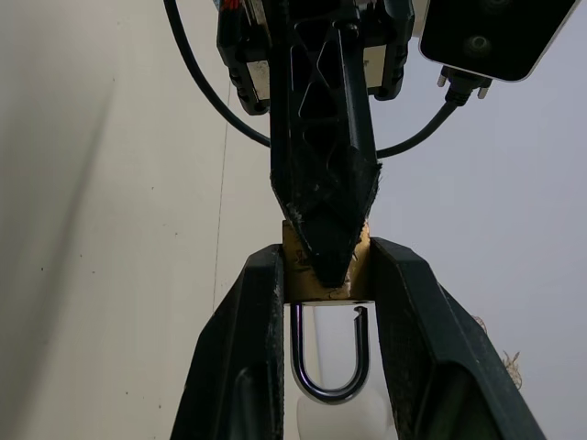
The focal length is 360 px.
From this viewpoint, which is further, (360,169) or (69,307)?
(69,307)

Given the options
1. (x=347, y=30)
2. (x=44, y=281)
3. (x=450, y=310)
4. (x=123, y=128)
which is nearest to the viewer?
(x=450, y=310)

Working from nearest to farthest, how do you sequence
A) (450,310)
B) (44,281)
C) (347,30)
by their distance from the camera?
(450,310), (347,30), (44,281)

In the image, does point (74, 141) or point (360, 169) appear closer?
point (360, 169)

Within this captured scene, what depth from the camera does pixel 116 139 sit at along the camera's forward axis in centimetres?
28.1

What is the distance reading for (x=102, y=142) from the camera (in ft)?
0.873

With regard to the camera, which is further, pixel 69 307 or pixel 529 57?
pixel 69 307

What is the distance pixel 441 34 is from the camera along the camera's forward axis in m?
0.130

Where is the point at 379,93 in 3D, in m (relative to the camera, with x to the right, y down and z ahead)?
(0.035, -0.049, 0.140)

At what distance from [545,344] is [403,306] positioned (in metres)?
0.694

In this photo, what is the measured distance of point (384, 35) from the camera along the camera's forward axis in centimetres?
11.2

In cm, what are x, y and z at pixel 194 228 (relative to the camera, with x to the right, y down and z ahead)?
(-9.1, 0.9, 35.4)

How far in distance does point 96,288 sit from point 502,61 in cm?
24.4

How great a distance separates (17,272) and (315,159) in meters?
0.179

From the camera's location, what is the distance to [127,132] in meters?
0.296

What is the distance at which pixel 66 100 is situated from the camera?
0.242 m

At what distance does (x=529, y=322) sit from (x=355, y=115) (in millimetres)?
689

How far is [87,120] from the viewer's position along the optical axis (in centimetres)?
25.7

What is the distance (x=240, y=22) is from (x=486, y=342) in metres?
0.109

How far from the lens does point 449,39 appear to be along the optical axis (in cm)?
13.0

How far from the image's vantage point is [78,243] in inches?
8.83

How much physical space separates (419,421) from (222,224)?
1.174ft

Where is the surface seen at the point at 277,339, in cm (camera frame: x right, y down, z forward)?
(-0.2, 2.2, 6.7)
